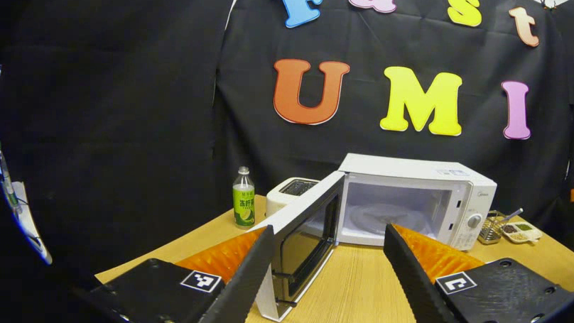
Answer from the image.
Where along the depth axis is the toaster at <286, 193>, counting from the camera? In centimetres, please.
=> 53.5cm
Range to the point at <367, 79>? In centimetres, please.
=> 75.6cm
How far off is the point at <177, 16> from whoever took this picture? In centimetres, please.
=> 65.8cm
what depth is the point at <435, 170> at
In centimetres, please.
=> 50.1cm
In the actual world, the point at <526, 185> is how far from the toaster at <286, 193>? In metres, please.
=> 1.038m
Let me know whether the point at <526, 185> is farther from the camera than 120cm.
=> No
